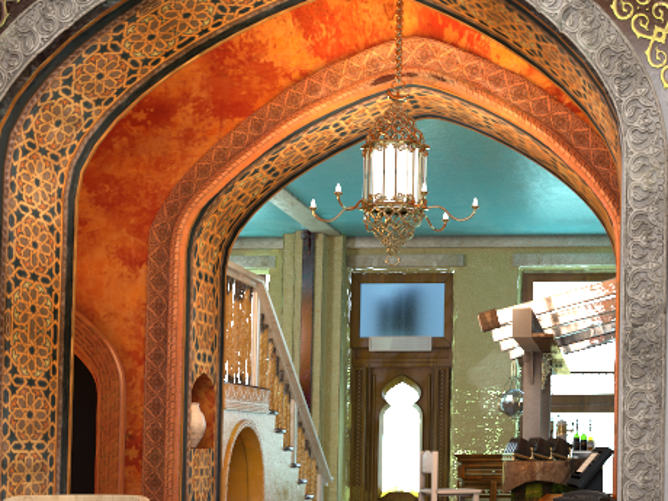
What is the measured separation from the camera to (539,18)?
7.07m

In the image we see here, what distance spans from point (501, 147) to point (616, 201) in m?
3.02

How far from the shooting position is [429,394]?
712 inches

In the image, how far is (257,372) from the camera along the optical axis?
13.0 metres

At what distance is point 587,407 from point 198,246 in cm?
830

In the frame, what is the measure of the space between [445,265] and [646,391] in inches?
455

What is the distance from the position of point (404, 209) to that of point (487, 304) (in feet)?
28.5

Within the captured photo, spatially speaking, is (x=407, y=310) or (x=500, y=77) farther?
(x=407, y=310)

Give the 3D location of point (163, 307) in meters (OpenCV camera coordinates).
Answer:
(-1.37, 0.49, 10.65)

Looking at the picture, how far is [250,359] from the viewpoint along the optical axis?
12.8m

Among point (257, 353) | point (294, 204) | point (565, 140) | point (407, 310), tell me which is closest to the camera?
point (565, 140)

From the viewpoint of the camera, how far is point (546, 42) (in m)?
7.40

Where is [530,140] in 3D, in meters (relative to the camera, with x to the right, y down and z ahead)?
(1.64, -0.94, 10.53)

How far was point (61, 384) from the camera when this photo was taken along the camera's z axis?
8376 mm

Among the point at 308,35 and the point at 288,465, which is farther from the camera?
the point at 288,465

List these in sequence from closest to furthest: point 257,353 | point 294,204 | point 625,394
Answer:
point 625,394 < point 257,353 < point 294,204

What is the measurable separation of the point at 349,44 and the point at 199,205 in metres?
1.79

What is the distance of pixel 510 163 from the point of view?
1351 centimetres

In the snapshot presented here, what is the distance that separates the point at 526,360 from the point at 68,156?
559 centimetres

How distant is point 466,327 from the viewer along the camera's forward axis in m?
17.9

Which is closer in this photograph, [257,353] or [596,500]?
[596,500]

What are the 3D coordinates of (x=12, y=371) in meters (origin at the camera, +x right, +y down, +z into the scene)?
(-1.85, 0.73, 7.74)

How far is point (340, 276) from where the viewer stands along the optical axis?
59.3ft
